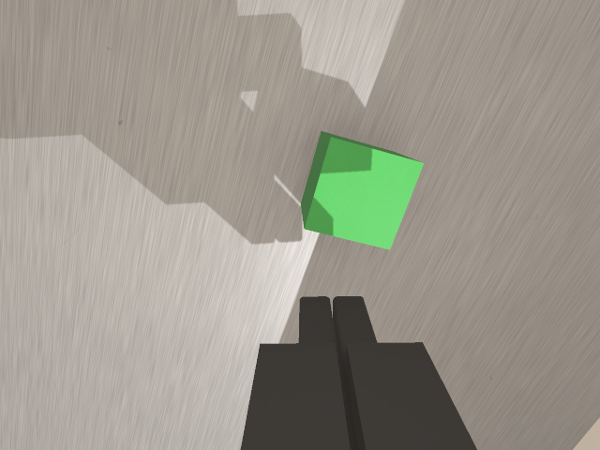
With the cube at (x=357, y=190) set to zero depth, pixel (x=587, y=284) sits at 5.5 cm.
From the viewpoint of this photo, pixel (x=424, y=190) is 14.5 cm away.
The Euclidean distance from pixel (x=424, y=190) to the cube at (x=357, y=190) measures 5.1 cm.
Comparing pixel (x=73, y=424) with pixel (x=492, y=233), the object at greater depth is pixel (x=73, y=424).
Measured from the camera, pixel (x=96, y=260) is 15.1 cm away.
The camera depth at pixel (x=102, y=182) is 13.9 cm.
By my estimate, pixel (x=7, y=143) is 13.2 cm from the camera.
